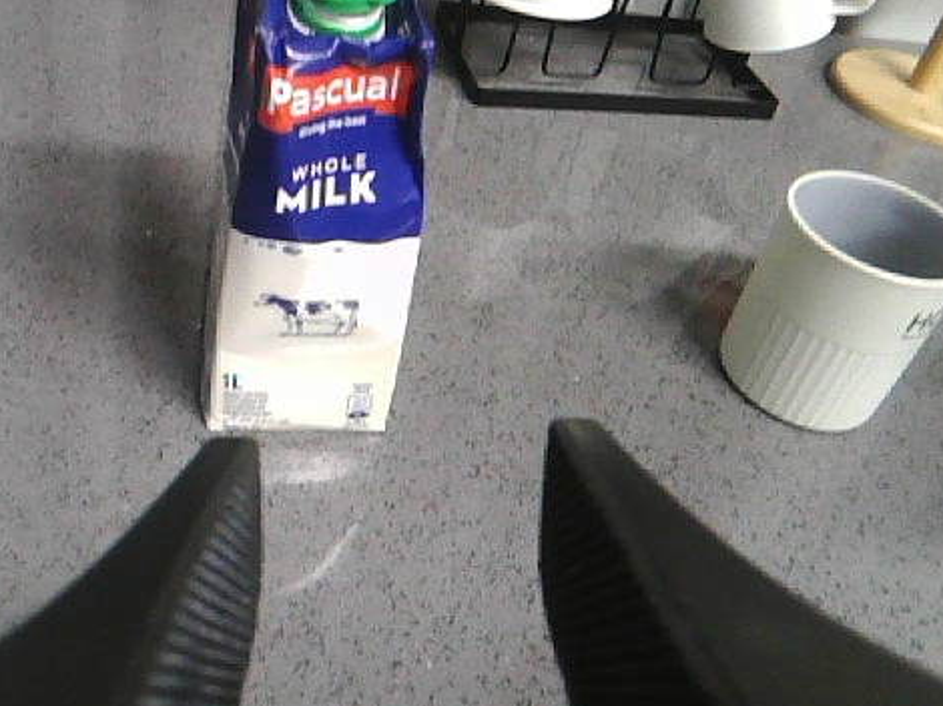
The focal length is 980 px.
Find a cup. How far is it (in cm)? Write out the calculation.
Pixel: (855, 325)
Edges: (787, 419), (903, 186)
Span in the image = √((903 - 787)² + (419 - 186)²) = 260 px
Actual span ≈ 12.2 cm
Distance from the camera = focal length · actual span / span in the image = 980 · 12.2 / 260 = 46.0 cm
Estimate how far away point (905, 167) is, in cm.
68.0
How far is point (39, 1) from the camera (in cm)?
66.0
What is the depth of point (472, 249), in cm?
52.8
